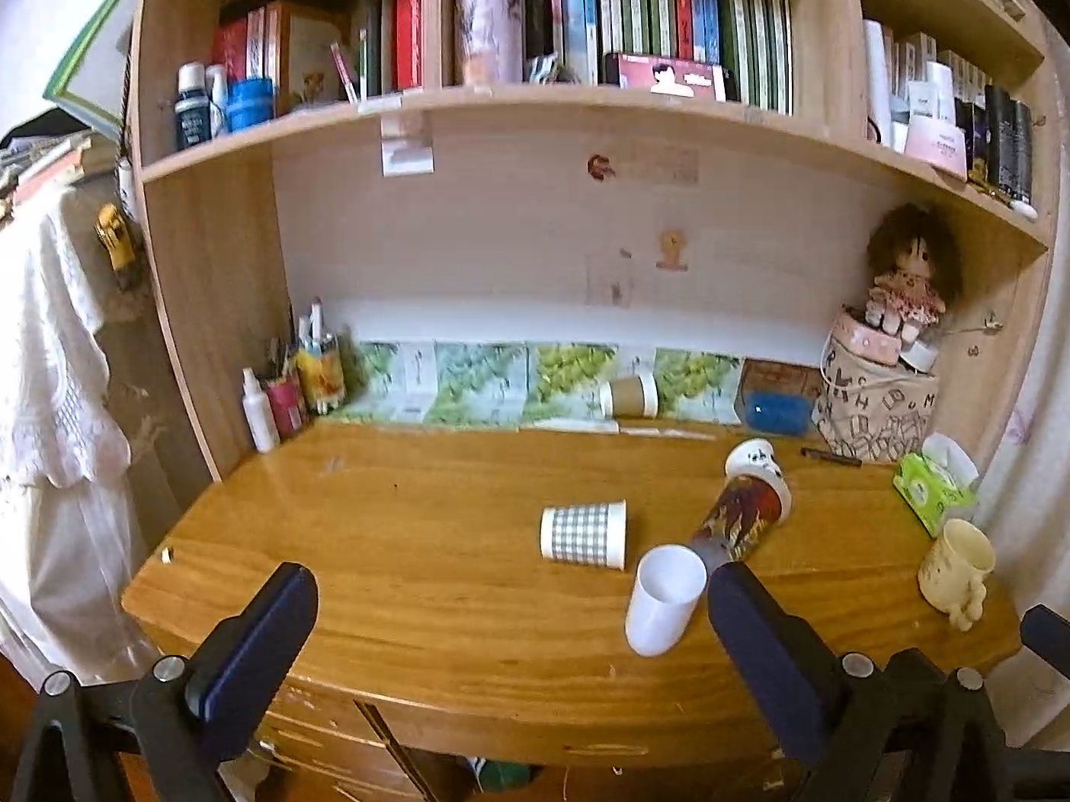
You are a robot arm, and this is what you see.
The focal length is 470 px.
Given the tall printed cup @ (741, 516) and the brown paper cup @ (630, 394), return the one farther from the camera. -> The brown paper cup
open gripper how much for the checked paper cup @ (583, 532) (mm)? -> 61 millimetres
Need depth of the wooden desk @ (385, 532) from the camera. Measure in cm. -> 52.1 centimetres
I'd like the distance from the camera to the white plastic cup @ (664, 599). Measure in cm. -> 36.2 centimetres
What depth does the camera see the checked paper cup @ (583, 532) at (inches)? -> 17.4 inches
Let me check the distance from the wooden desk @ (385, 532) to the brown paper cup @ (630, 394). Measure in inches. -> 16.2 inches
